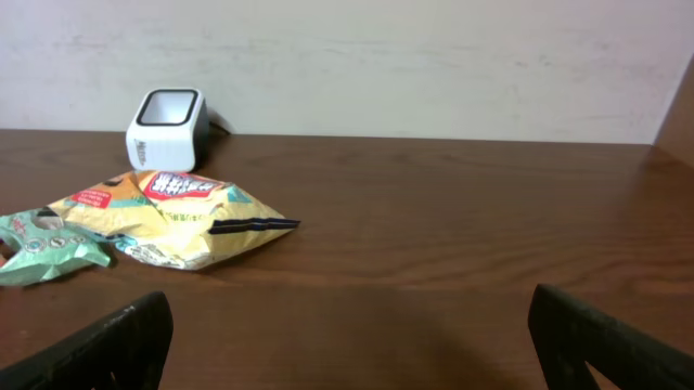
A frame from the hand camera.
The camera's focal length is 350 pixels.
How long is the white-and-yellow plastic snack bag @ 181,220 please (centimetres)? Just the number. 22.2
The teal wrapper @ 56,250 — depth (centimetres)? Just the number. 31.2
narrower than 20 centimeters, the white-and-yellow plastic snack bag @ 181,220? yes
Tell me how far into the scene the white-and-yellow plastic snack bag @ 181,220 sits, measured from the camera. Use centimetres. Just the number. 32.6
